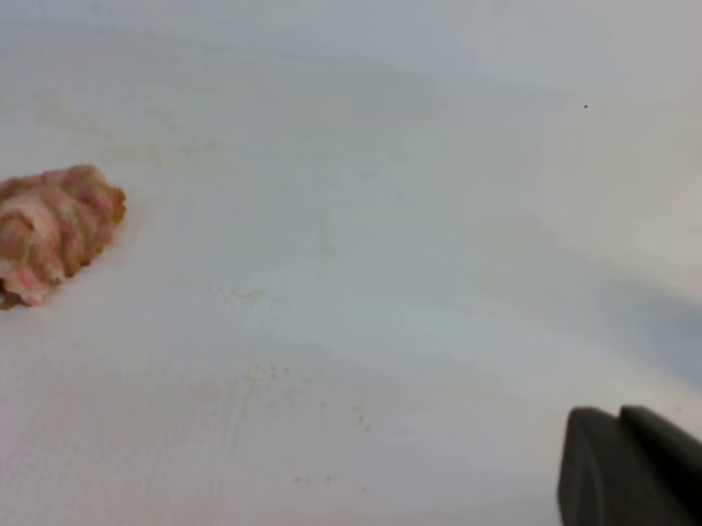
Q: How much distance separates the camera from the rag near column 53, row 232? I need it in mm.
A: 308
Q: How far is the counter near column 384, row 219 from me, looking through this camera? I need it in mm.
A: 408
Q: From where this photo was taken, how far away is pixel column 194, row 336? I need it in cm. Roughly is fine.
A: 31
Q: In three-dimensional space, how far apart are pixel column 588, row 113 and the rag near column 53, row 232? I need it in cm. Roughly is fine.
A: 44
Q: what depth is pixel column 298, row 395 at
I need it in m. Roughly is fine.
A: 0.30
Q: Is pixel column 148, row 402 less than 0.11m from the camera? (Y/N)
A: N
